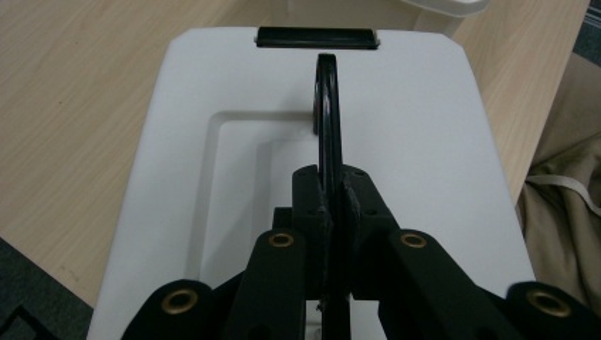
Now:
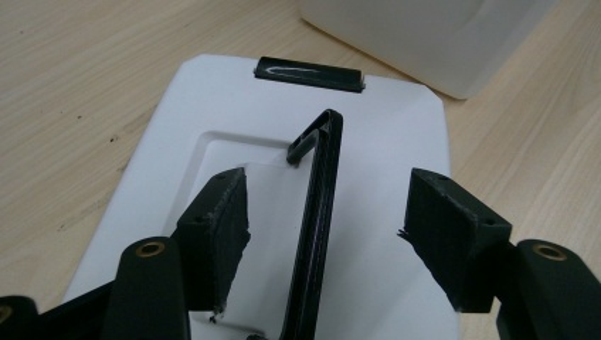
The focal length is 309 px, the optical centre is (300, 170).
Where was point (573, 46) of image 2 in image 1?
[478, 37]
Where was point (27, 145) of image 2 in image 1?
[108, 193]
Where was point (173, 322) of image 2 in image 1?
on the gripper
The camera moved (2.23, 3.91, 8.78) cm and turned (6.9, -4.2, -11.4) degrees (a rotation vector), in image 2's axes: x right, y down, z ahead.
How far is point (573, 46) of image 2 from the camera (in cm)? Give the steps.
Same point in image 1: (478, 37)
Lens distortion: small
With the camera's turn undone = (478, 37) rotated by (-6.9, 4.2, 11.4) degrees = (522, 113)
Shift in y = 113 − 46 = 67 px
Pixels from centre = 113 − 170 = -57 px
Depth = (focal length × move down − pixels from centre × move ahead) ÷ shift = (309 × 3.91 − (-57) × 8.78) ÷ 67 = (1208.19 − (-500.46)) ÷ 67 = 1708.65 ÷ 67 = 25.5 cm
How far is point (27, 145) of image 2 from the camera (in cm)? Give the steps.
Same point in image 1: (108, 193)
Lens distortion: small
With the camera's turn undone = (108, 193) rotated by (-6.9, 4.2, 11.4) degrees = (132, 194)
Shift in x = 132 − 27 = 105 px
Pixels from centre = 132 − 300 = -168 px
Depth = (focal length × move right − pixels from centre × move ahead) ÷ shift = (309 × 2.23 − (-168) × 8.78) ÷ 105 = (689.07 − (-1475.04)) ÷ 105 = 2164.11 ÷ 105 = 20.6 cm
